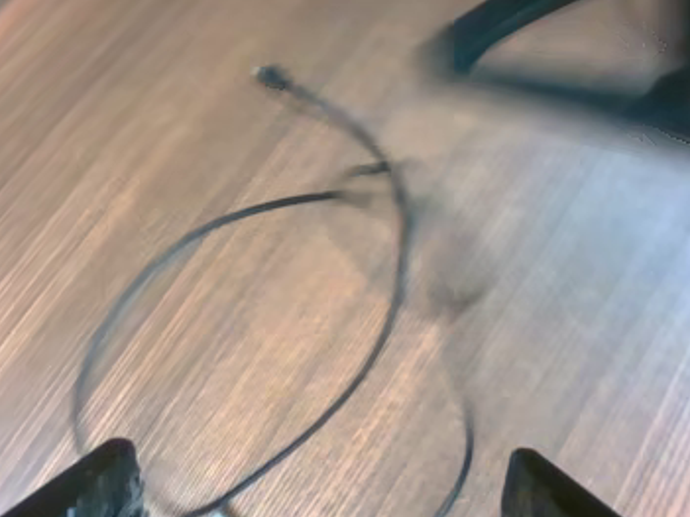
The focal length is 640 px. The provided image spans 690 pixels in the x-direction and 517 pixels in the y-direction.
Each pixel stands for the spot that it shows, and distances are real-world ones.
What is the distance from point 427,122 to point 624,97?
10.44 inches

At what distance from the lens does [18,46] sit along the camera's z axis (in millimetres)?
429

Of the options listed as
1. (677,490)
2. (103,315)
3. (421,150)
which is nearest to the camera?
(677,490)

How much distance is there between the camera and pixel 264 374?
1.189ft

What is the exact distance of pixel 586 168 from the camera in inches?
15.50

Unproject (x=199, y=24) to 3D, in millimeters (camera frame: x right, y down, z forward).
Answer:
(-100, -160, 431)

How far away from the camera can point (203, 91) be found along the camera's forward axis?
1.364ft

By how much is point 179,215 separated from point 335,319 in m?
0.116

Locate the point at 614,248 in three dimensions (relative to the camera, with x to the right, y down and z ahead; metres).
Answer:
(0.158, -0.006, 0.379)

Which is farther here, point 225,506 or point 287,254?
point 287,254

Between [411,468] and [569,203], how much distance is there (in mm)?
182

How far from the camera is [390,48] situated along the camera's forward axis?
42.2cm

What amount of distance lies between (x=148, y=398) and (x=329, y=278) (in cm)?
12.4

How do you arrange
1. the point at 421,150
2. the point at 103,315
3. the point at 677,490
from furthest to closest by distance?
the point at 421,150 > the point at 103,315 > the point at 677,490

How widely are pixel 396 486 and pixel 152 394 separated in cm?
14.5

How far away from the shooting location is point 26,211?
39.4 centimetres

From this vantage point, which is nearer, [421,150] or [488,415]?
[488,415]

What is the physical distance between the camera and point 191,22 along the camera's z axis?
43.1cm

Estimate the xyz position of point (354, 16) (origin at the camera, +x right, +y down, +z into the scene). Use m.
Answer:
(0.006, -0.164, 0.430)

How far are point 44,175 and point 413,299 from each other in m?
0.246

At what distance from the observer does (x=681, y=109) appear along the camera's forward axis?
0.138 meters

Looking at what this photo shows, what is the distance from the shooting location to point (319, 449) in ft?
1.148

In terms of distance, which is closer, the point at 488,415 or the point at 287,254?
the point at 488,415
